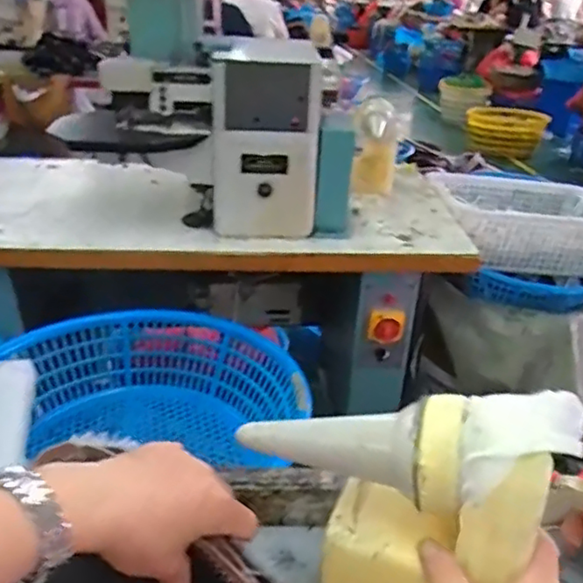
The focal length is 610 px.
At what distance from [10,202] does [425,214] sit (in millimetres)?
915

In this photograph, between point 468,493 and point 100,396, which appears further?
point 100,396

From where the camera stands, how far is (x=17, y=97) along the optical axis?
2.569 meters

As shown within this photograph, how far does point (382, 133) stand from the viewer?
131.8 cm

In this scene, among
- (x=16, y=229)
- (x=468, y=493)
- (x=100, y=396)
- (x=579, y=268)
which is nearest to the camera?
(x=468, y=493)

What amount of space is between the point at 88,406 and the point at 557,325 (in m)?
0.948

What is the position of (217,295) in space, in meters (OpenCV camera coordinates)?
(-0.178, 0.009, 1.463)

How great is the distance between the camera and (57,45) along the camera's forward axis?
2503 mm

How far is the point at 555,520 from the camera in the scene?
0.525 meters

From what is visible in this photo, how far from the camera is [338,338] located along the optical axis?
1.914 metres

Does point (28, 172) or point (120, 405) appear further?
point (28, 172)

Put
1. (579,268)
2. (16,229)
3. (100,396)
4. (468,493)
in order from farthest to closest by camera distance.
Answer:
(579,268), (16,229), (100,396), (468,493)

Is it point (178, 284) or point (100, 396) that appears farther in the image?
point (178, 284)

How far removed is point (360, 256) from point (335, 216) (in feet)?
0.341

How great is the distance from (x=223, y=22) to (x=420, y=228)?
1324 millimetres

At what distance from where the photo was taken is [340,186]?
1.183 m

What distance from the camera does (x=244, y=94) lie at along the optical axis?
1036 mm

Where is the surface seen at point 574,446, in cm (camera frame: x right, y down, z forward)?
(15.3, 8.4, 32.9)

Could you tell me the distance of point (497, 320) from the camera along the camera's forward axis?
134.3 cm

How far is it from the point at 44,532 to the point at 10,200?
1.245 meters

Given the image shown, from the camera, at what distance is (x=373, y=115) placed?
1.343m

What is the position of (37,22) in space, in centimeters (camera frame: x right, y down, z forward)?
(-106.0, -112.2, 253.4)

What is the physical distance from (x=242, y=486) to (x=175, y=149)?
773mm
